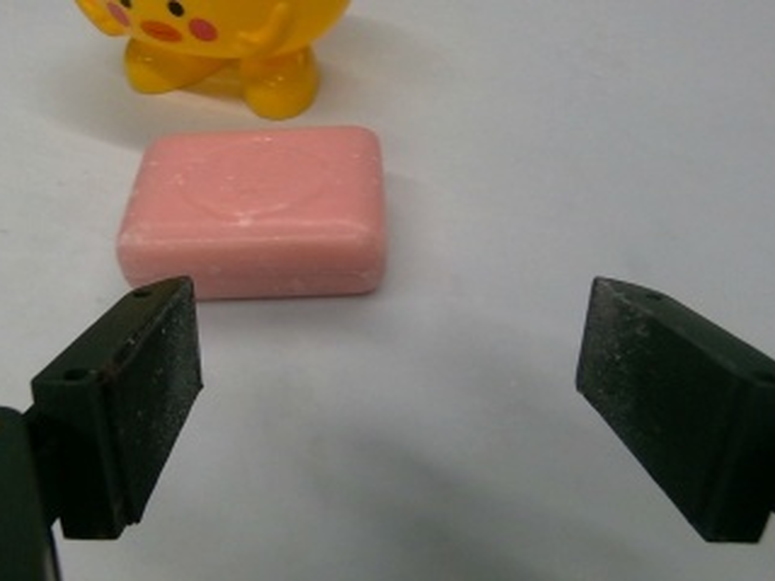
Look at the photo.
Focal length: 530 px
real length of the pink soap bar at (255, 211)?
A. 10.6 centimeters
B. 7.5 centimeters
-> B. 7.5 centimeters
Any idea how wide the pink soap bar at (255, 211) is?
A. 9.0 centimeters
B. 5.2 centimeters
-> B. 5.2 centimeters
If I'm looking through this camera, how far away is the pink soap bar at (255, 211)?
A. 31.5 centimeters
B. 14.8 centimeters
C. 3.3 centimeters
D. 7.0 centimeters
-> B. 14.8 centimeters
